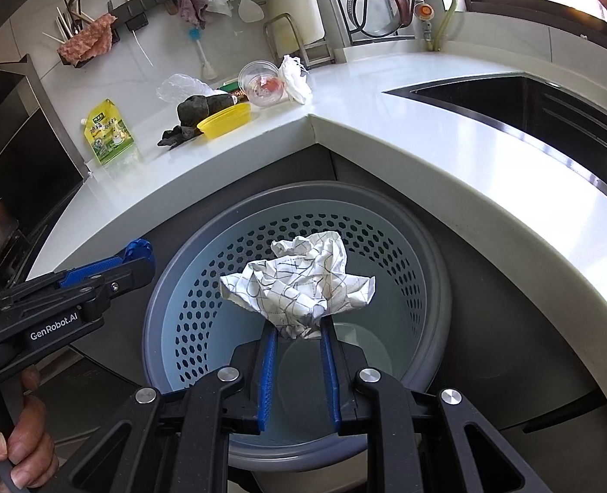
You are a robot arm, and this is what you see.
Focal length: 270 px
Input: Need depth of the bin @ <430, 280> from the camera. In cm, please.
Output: About 16.6 centimeters.
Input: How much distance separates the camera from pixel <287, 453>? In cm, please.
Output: About 11.3 centimeters.
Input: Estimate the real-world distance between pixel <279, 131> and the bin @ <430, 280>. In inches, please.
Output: About 8.1 inches.
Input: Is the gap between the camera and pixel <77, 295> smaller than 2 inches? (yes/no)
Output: No.
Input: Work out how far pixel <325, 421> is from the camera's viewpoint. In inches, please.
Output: About 12.9 inches.
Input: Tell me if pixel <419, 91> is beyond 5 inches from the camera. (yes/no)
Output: Yes.
